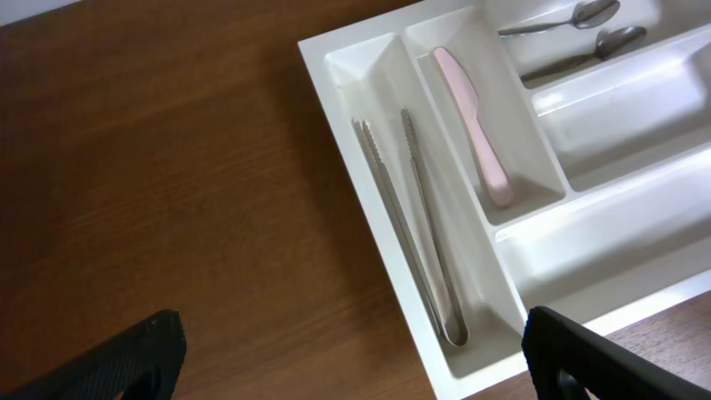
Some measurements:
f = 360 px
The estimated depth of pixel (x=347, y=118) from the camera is 0.32 m.
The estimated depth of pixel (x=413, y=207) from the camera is 0.36 m.
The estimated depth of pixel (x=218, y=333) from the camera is 0.33 m.
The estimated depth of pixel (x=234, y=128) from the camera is 0.36 m.
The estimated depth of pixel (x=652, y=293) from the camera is 0.30 m.
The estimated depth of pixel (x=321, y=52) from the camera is 0.32 m.
